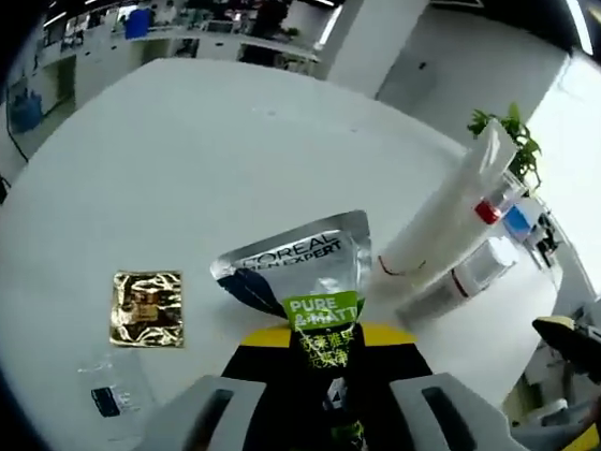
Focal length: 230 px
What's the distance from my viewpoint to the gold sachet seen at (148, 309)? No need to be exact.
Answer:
14 centimetres.
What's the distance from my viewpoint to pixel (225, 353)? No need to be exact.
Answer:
14 centimetres.
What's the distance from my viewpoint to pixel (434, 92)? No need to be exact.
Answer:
207 centimetres.
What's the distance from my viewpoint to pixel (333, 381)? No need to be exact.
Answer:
9 centimetres.
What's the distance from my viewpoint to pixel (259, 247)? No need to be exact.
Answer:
15 centimetres.
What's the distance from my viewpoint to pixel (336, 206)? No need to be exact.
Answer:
28 centimetres.
